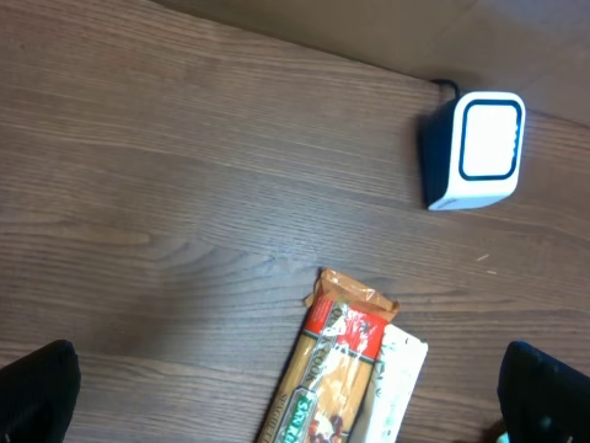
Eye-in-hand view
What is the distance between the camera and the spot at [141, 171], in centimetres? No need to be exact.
42 cm from the camera.
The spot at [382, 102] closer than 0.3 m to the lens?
No
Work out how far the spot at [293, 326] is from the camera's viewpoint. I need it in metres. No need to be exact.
I'd estimate 0.44 m.
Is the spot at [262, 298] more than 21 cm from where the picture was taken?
Yes
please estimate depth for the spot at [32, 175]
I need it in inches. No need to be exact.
Depth: 15 in.
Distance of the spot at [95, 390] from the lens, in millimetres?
The camera is 382 mm from the spot at [95, 390].
